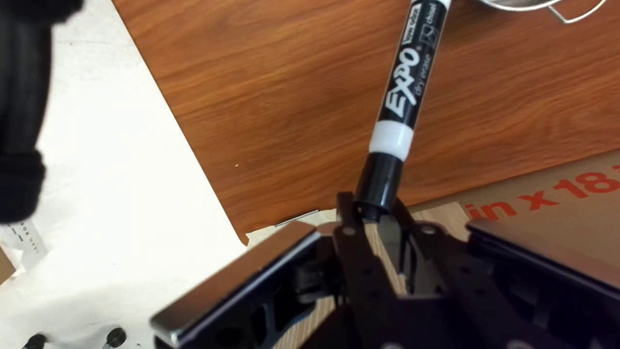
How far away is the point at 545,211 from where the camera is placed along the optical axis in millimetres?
292

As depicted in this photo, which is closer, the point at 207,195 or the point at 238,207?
the point at 238,207

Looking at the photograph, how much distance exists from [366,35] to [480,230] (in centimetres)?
21.3

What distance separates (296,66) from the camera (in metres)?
0.302

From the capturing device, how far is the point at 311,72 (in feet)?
0.994

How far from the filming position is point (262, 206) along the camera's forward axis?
1.189ft

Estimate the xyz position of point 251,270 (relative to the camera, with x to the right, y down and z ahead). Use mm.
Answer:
(-17, 27, 103)

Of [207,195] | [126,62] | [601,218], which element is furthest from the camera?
[207,195]

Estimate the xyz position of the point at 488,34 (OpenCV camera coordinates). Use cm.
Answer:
(14.0, -11.2, 28.1)

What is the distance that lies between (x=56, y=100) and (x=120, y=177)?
0.308 m

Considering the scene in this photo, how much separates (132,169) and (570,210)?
125.8cm

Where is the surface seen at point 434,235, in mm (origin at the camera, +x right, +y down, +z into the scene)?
(43, 21, 126)

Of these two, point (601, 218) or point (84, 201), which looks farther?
point (84, 201)

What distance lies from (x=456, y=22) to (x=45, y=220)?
5.141 feet

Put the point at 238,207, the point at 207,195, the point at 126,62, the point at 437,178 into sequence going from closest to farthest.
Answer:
the point at 437,178 < the point at 238,207 < the point at 126,62 < the point at 207,195

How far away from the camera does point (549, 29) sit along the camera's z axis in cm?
27.7

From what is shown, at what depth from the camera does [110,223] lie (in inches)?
52.40

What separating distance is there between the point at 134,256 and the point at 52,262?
349mm

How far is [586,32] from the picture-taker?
0.907 ft

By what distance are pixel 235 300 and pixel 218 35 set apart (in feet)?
0.861

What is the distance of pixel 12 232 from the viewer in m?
1.282

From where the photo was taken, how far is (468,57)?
0.289 meters

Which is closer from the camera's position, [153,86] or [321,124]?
[321,124]
